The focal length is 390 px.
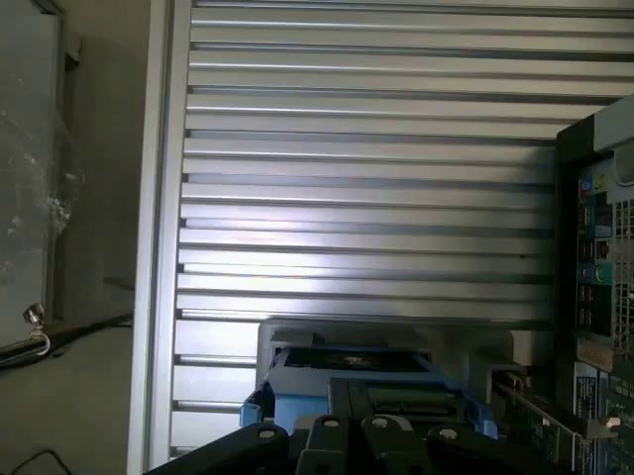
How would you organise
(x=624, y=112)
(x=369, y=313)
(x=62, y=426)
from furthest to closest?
(x=62, y=426) > (x=369, y=313) > (x=624, y=112)

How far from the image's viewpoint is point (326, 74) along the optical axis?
1.136 ft

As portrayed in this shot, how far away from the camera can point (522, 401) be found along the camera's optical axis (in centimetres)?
26.0

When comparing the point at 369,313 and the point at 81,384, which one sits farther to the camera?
the point at 81,384

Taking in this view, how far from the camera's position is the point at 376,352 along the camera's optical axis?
0.275m

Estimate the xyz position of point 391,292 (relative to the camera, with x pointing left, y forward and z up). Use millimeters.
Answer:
(-65, 335, -43)

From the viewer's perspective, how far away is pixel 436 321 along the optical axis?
33.4 cm

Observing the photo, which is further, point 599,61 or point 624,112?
point 599,61

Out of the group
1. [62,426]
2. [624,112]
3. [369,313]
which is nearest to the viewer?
[624,112]

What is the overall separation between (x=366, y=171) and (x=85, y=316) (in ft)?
3.793

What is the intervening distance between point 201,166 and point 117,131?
3.376ft

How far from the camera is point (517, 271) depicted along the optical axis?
33.6cm

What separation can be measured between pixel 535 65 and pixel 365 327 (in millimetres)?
274

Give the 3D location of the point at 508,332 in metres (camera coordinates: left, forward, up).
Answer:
(-0.164, 0.330, -0.078)

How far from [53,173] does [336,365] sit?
1.133 meters

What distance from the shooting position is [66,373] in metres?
1.186

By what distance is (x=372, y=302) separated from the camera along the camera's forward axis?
0.335 m

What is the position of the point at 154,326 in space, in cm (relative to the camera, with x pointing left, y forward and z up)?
(14.3, 34.3, -7.4)

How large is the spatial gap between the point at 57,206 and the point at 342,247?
1.060 m

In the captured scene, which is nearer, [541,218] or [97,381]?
[541,218]

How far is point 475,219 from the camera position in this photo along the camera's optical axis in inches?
13.25

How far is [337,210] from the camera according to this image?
34.0 centimetres

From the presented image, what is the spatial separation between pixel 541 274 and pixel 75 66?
1428mm
